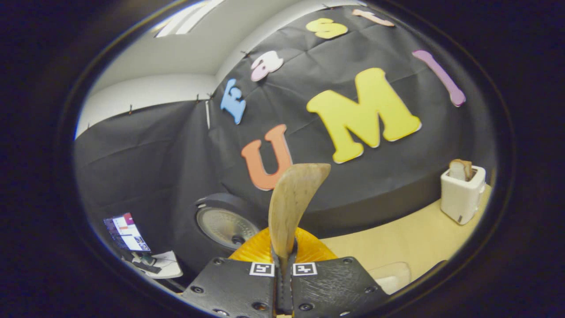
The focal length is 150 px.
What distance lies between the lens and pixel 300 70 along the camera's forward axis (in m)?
0.52

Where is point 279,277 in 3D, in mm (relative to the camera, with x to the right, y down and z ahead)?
(-1, 73, 67)

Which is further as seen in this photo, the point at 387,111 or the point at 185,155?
the point at 185,155

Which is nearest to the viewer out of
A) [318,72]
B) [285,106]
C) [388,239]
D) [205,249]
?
[388,239]

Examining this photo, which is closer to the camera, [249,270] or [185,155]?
[249,270]

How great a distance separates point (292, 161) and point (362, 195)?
0.35 metres

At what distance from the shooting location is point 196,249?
2.527 feet

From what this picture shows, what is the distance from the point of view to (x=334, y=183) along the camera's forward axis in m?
0.57

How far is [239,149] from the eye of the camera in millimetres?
880

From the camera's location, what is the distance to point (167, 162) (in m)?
0.80

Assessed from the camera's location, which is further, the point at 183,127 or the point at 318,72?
the point at 183,127

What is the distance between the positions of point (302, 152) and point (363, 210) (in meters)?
0.40

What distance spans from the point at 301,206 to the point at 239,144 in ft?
2.80

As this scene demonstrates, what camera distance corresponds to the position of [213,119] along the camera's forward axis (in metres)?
1.03

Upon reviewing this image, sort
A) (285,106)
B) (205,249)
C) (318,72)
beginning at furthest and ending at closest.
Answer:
1. (205,249)
2. (285,106)
3. (318,72)

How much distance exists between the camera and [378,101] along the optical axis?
0.38 metres

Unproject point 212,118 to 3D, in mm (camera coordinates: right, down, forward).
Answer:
(-567, -513, 1039)

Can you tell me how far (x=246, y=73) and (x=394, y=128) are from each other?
92.5 cm

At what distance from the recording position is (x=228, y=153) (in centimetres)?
94.1

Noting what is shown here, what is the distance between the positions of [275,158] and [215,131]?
631 millimetres

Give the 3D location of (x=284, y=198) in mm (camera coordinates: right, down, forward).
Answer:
(3, 18, 86)

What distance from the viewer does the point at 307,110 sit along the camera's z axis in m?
0.57

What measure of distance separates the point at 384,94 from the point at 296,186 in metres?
0.56
